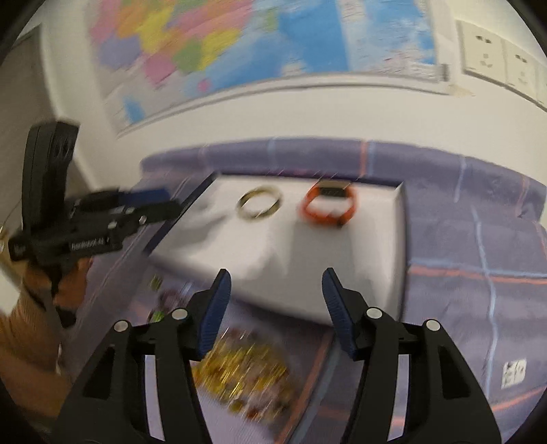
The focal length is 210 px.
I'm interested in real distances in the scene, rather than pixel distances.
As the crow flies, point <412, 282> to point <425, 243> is two inches.
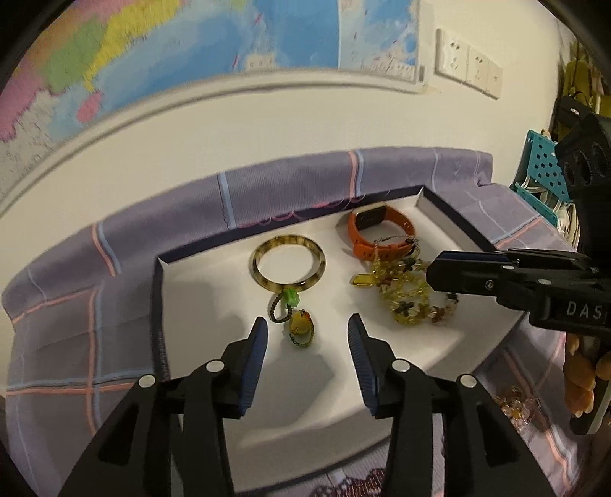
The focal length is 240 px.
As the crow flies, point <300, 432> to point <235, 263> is six inches.
